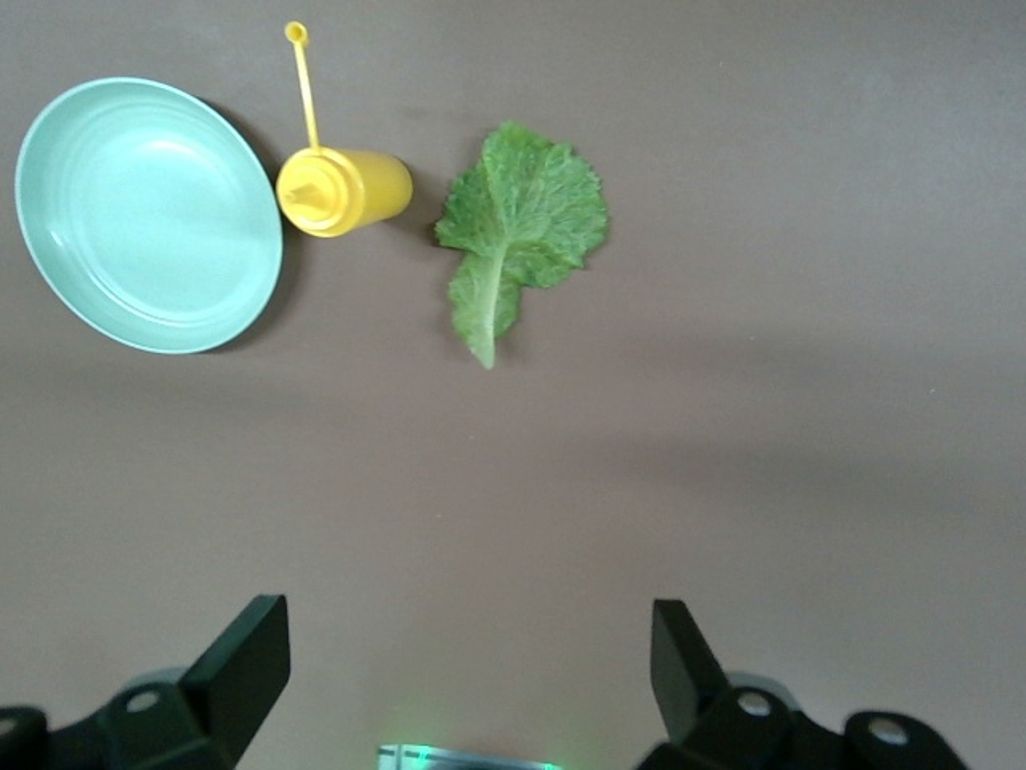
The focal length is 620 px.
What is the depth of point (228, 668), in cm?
11.9
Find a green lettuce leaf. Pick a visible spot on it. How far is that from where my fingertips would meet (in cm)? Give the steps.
Where the fingertips would meet: at (476, 613), depth ≈ 16.4 cm
Green lettuce leaf: at (525, 217), depth ≈ 45.2 cm
Forward = object depth − fingertip depth = 45.2 − 16.4 = 28.8 cm
Right of the fingertips ≈ 1.7 cm
Down from the fingertips ≈ -18.4 cm
Distance = √(forward² + right² + down²) = √(28.8² + 1.7² + (-18.4)²) = 34.2 cm
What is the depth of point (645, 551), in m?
0.558
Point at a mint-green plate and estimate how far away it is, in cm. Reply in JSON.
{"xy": [148, 207], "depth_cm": 47.5}
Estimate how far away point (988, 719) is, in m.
0.600
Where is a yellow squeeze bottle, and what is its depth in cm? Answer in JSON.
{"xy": [332, 191], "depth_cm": 32.5}
